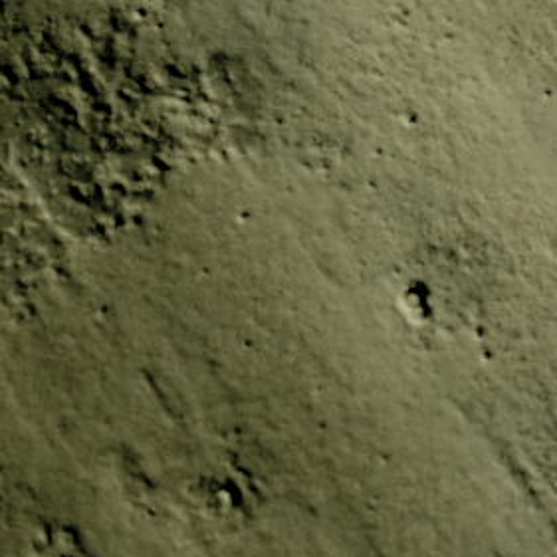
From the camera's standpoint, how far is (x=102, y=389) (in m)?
0.58

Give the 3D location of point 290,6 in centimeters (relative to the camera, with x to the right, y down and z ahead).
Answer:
(1, -27, 62)

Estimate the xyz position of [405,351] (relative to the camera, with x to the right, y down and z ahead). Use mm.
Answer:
(118, 66, 568)

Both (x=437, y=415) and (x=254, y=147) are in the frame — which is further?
(x=254, y=147)

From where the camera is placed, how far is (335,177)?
1.95 ft

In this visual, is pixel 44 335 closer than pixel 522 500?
No

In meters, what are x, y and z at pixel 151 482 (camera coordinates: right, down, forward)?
(-0.10, 0.17, 0.57)

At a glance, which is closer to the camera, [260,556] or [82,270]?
[260,556]

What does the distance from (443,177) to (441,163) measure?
14 mm

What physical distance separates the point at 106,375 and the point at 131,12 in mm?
341

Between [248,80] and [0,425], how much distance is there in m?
0.37

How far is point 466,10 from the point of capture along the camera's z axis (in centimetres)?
61

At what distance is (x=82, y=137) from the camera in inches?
24.2

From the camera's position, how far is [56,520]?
0.57 m

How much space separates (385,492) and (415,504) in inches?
1.1

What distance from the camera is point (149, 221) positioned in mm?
599

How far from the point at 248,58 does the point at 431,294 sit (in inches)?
11.2

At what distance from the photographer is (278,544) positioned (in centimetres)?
55

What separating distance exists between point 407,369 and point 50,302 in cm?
32

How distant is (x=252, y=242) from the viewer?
591 mm

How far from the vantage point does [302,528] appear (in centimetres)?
55
